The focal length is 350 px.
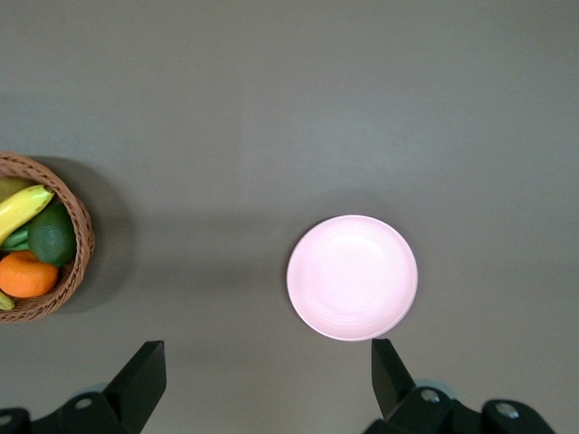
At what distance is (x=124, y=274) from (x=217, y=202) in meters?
0.191

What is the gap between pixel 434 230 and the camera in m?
0.544

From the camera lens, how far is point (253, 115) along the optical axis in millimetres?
527

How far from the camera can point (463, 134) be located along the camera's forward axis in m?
0.527

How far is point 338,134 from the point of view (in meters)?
0.529

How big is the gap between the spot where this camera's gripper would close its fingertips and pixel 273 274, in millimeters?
392

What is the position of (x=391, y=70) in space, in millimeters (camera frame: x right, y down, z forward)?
(148, -220, 517)

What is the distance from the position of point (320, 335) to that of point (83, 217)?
1.304 feet

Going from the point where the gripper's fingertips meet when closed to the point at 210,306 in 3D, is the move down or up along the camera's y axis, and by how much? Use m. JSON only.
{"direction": "down", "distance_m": 0.081}

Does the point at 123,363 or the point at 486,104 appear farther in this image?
the point at 123,363

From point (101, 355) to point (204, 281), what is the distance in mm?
217

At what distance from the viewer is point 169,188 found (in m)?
0.541

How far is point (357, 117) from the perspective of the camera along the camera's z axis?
1.724 feet

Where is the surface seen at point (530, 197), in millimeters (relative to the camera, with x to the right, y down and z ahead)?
(370, -32, 537)

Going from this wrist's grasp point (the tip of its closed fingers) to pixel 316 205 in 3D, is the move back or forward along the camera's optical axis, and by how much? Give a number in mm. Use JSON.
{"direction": "forward", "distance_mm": 377}

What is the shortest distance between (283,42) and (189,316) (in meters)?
0.450

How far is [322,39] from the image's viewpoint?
1.683 feet

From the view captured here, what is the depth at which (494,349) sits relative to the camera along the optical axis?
0.566 metres

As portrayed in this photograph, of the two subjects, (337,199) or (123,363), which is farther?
(123,363)

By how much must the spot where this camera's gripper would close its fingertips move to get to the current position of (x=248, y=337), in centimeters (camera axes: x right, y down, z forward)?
(-6.0, 13.4, 40.4)

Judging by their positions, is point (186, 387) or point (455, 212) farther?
point (186, 387)

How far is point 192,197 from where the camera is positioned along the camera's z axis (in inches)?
21.35

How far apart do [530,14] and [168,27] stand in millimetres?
530

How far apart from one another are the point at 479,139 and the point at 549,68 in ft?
0.469

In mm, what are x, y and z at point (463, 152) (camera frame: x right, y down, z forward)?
(262, -101, 530)
